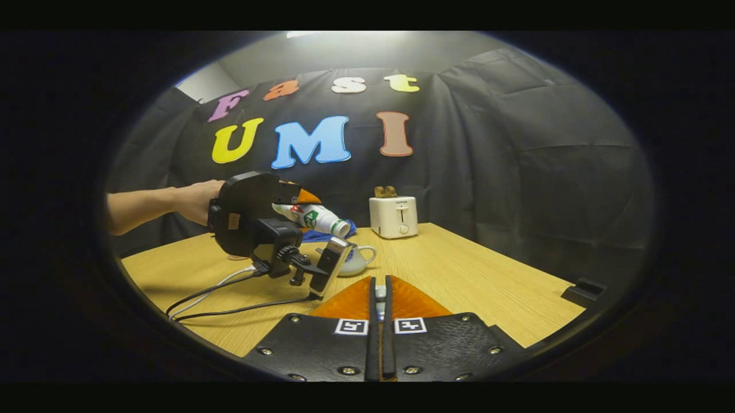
Question: Looking at this photo, what's the depth of the point at (503, 210)? (in inches)
Answer: 22.3 inches

Question: Work out how far the point at (444, 110) is from the point at (490, 237). (in inches)
Answer: 30.0 inches

Question: Which one is farther, camera-wise: the point at (448, 258) or the point at (490, 237)?
Answer: the point at (490, 237)

Question: Estimate how far from the lens the point at (362, 108) is. (in inches)
Answer: 26.5 inches

Question: Let me know whether the point at (444, 110) is farther from the camera than 10 inches. True or false?
Answer: true

Question: Find the distance between the point at (339, 183) and the camera. (in inches)
Answer: 29.4 inches

Question: what is distance of the point at (327, 324) to the camera
(in inches)
Answer: 2.5 inches

